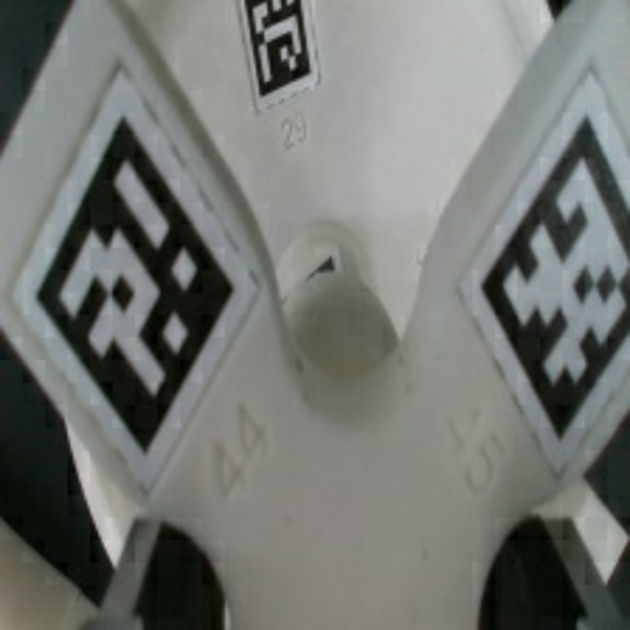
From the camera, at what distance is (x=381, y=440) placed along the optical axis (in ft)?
0.224

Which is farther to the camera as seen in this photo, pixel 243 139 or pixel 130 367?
pixel 243 139

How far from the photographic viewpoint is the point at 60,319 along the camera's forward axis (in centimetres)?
6.1

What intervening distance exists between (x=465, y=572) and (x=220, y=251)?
0.049 m

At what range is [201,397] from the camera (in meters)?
0.065

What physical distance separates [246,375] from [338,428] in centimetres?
1.5

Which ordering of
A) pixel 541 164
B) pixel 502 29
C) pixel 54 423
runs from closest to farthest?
1. pixel 541 164
2. pixel 502 29
3. pixel 54 423

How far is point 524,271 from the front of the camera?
6.3 cm

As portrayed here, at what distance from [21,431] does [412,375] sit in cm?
18.6

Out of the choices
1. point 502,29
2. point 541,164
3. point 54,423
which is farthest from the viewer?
point 54,423

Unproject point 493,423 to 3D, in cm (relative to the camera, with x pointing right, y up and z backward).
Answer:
(2.7, -1.0, -6.8)

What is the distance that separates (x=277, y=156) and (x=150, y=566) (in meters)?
0.120

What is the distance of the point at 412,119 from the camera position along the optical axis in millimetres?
174

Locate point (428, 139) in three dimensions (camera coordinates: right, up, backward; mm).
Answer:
(43, 38, -175)

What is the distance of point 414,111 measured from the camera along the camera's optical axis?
6.82 inches

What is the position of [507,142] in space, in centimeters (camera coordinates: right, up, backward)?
(2.7, 1.3, -6.3)

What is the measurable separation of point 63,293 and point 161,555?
0.026 meters

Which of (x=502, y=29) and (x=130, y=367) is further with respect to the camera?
(x=502, y=29)

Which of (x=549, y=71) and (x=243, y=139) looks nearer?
(x=549, y=71)

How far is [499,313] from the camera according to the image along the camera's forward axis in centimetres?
6.4

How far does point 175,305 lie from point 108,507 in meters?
0.142

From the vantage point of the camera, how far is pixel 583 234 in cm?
6.2

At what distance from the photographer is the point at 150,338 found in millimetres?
63
